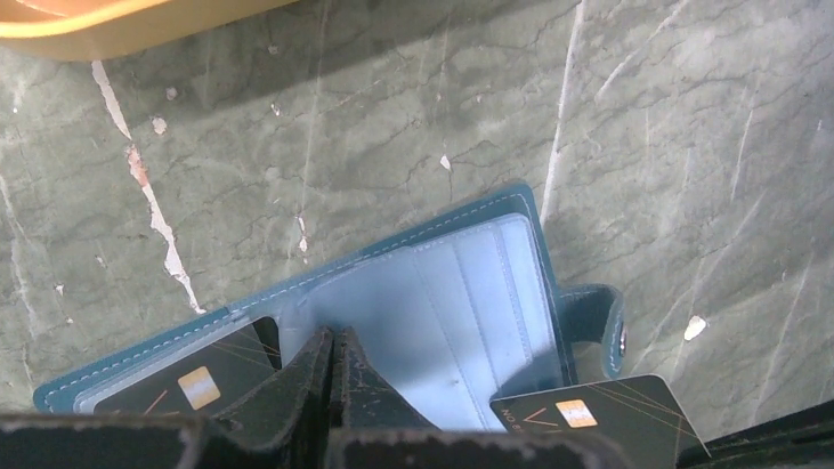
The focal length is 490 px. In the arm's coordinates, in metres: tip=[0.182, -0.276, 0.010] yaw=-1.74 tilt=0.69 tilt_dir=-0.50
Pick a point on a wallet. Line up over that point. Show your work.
Wallet: at (459, 313)
Spot straight below the gripper: (331, 327)
Error right in the image ≈ 0.039 m
Error up in the image ≈ 0.005 m
Image right, in the arm's axes = (cos(yaw), sin(yaw)) = (cos(-1.74), sin(-1.74)) = (-0.168, -0.986)
Image up, in the arm's axes = (-sin(yaw), cos(yaw)) = (0.986, -0.168)
Move = error right × image right + error up × image up = 0.039 × (-0.168, -0.986) + 0.005 × (0.986, -0.168) = (-0.002, -0.039) m
New position = tip + move = (0.182, -0.276) + (-0.002, -0.039) = (0.180, -0.315) m
Length of the move = √((-0.002)² + (-0.039)²) = 0.039 m
Lined up before moving (within 0.02 m)? 0.039 ≥ 0.02, so no
